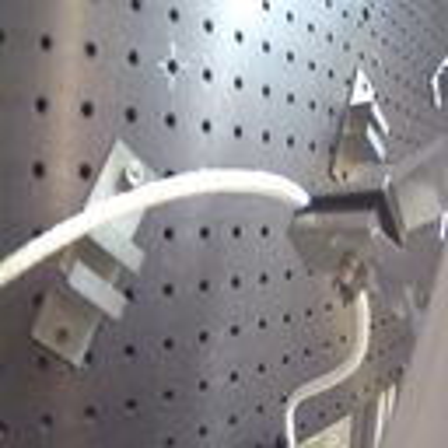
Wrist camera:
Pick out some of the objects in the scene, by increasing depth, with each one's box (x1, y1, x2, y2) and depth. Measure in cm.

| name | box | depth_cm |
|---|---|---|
| metal bracket | [32, 140, 158, 368] | 15.1 |
| metal bracket | [329, 70, 388, 182] | 29.1 |

